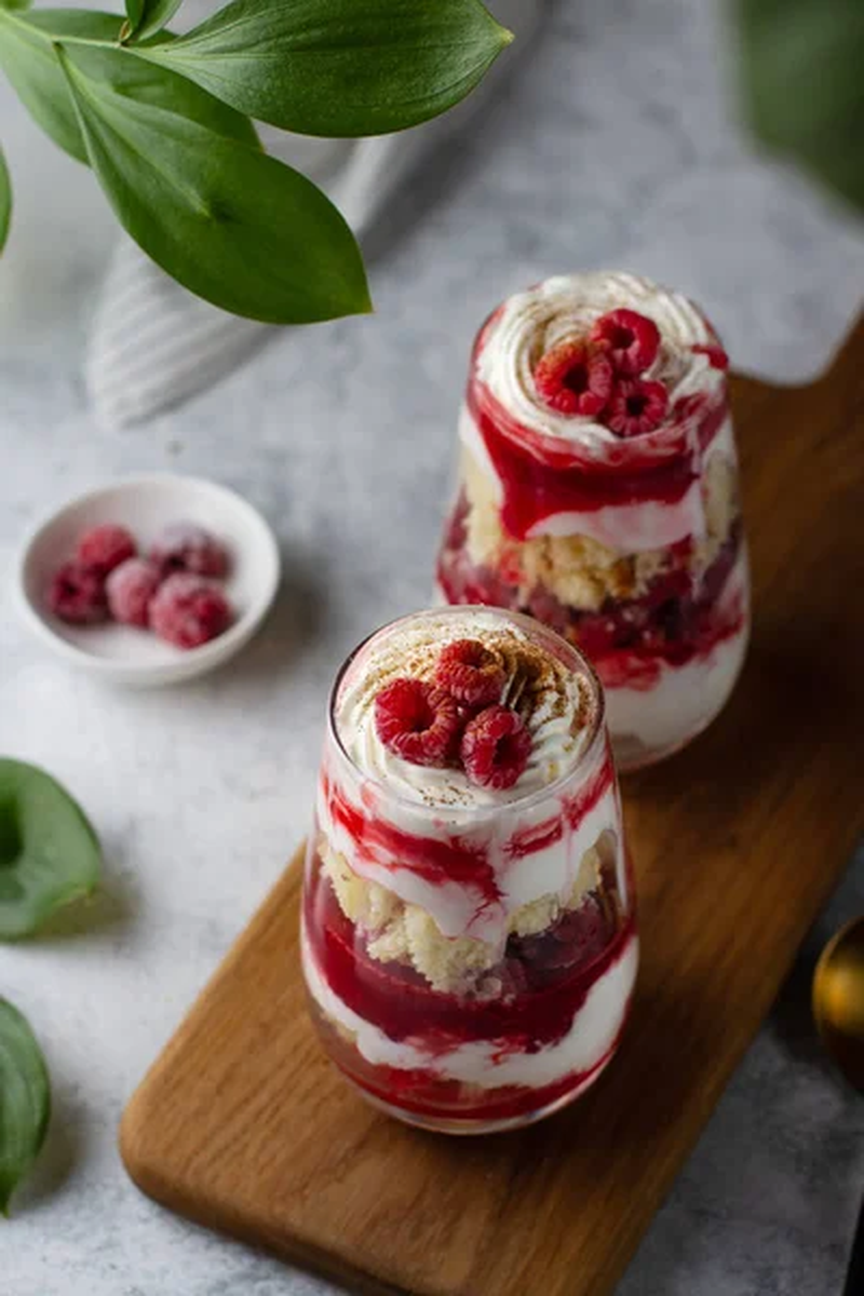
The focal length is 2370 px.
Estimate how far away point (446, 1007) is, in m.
0.514
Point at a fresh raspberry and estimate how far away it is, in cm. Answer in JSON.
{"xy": [417, 722], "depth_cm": 49.6}
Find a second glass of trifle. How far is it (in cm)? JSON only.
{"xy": [467, 875], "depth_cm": 49.0}
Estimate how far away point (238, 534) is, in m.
0.744
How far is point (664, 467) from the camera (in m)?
0.566
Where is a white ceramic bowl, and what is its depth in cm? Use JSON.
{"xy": [145, 525], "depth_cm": 74.6}
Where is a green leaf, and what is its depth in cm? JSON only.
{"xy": [219, 210], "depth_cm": 51.4}
